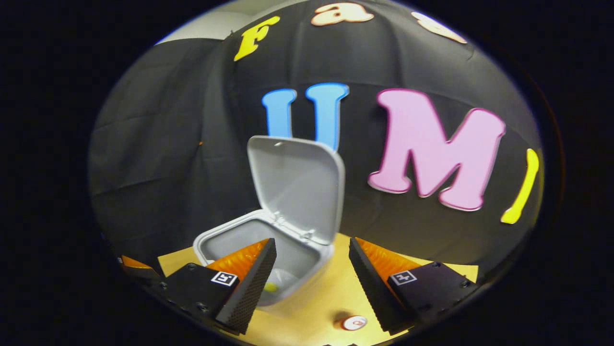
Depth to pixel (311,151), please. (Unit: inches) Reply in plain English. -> 6.7 inches.
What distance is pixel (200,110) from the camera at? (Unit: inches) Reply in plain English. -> Approximately 20.2 inches.
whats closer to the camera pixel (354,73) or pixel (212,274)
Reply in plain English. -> That's pixel (212,274).
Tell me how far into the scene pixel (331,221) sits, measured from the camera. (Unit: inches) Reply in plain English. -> Estimated at 8.0 inches.
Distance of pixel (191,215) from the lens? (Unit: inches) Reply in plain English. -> It's 33.0 inches away.
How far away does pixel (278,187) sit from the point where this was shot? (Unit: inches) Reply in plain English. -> Roughly 10.0 inches from the viewpoint.
